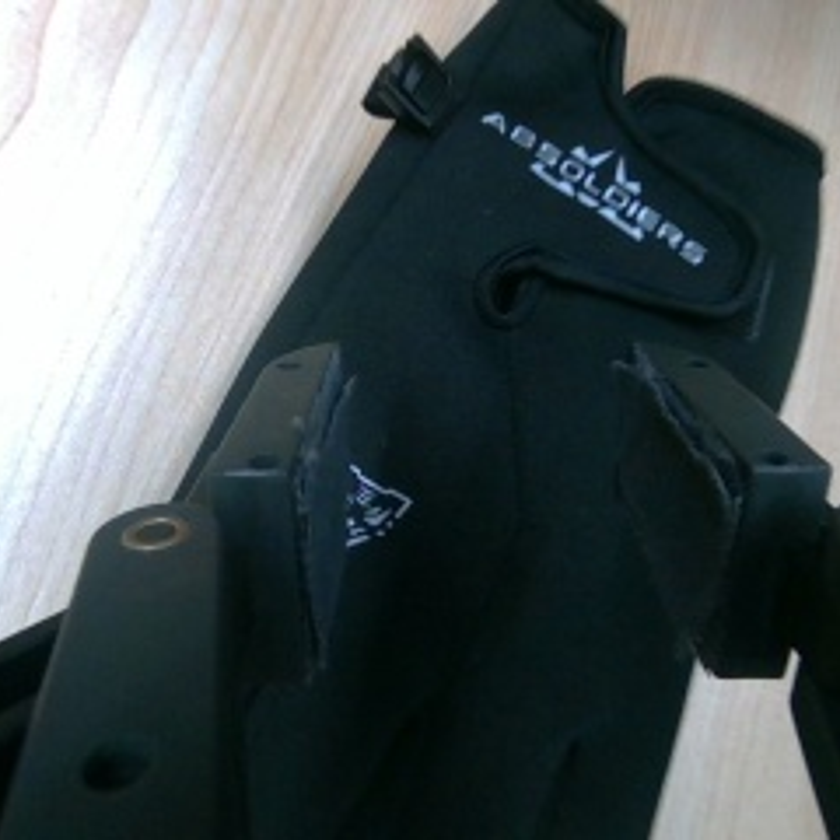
the small black clip @ (407, 96) width across: 0.015 m
